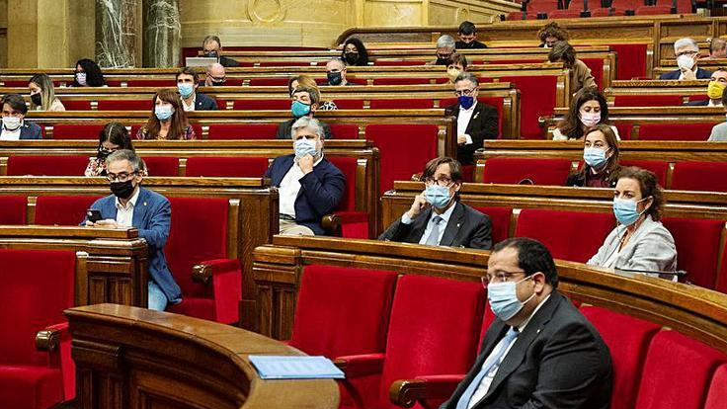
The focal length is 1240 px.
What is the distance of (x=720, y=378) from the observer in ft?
7.25

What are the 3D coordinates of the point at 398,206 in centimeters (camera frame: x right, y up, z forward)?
(15, -1, 520)

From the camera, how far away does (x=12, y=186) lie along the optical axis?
5.42 meters

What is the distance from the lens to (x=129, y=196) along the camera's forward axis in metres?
4.96

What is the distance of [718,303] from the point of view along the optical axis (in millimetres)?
2458

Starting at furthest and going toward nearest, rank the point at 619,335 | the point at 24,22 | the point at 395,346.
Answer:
the point at 24,22
the point at 395,346
the point at 619,335

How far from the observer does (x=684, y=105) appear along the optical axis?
715cm

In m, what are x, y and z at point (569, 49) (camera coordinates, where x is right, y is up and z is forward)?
(1.34, 1.01, 8.19)

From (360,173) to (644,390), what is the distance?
3.43 m

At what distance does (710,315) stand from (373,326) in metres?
1.42

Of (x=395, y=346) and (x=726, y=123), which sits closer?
(x=395, y=346)

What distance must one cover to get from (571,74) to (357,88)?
4.67 feet

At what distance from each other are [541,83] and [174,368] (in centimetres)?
558

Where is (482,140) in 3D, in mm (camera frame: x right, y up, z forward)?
(665, 357, 7006)

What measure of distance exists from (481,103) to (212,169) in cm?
177

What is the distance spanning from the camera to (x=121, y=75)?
1039cm

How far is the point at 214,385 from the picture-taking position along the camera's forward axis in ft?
8.96

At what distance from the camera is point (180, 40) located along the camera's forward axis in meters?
12.5

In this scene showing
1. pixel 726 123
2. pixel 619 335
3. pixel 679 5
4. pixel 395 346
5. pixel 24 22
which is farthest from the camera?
pixel 679 5

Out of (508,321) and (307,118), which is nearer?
(508,321)

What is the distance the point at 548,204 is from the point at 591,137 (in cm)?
42

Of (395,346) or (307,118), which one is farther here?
(307,118)

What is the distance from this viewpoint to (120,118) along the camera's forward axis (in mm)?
7521
